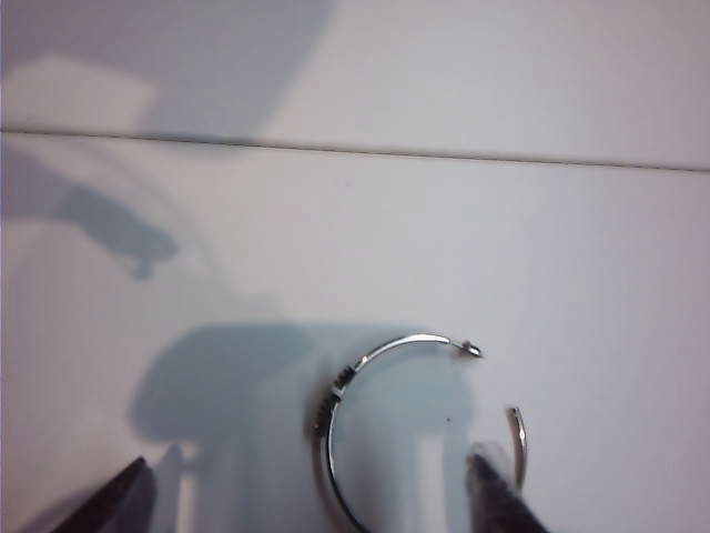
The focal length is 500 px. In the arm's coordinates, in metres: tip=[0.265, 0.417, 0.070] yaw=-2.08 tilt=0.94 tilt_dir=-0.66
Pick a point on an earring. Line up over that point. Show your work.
Earring: pixel (383, 426)
Spot straight below the gripper: (300, 461)
Error right in the picture ≈ 0.021 m
Error up in the picture ≈ 0.008 m
Picture right, in the arm's axes = (cos(yaw), sin(yaw)) = (cos(-2.08), sin(-2.08)) = (-0.487, -0.873)
Picture up, in the arm's axes = (-sin(yaw), cos(yaw)) = (0.873, -0.487)
Move = error right × picture right + error up × picture up = 0.021 × (-0.487, -0.873) + 0.008 × (0.873, -0.487) = (-0.003, -0.022) m
Target = tip + move = (0.265, 0.417) + (-0.003, -0.022) = (0.262, 0.395) m
Distance to move = √((-0.003)² + (-0.022)²) = 0.022 m
Already lined up (within 0.02 m)? 0.022 ≥ 0.02, so no
